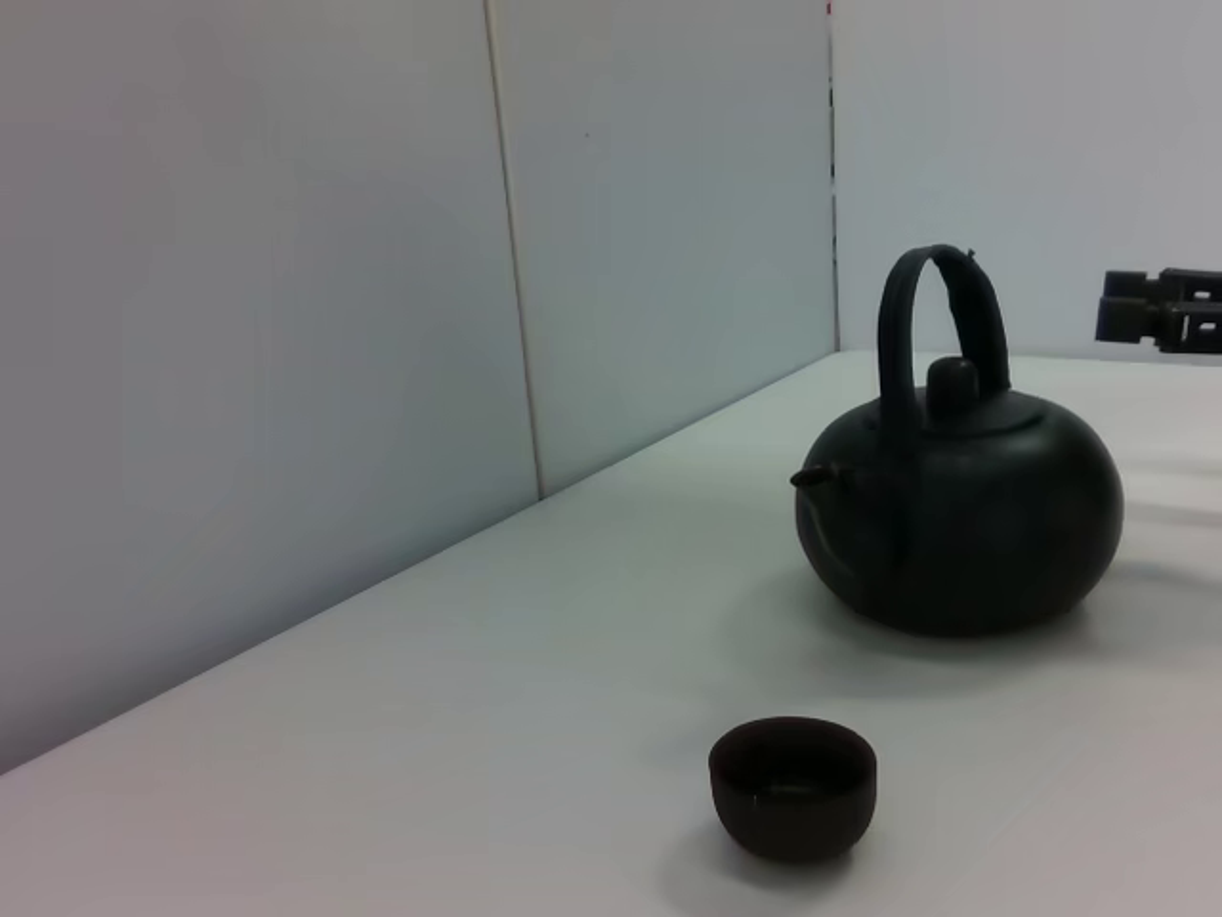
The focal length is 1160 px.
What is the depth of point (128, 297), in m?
0.488
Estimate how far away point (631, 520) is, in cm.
65.9
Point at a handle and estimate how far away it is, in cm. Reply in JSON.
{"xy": [974, 297], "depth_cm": 51.4}
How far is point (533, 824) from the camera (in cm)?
39.1
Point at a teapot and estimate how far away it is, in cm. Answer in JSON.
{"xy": [961, 501], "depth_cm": 45.6}
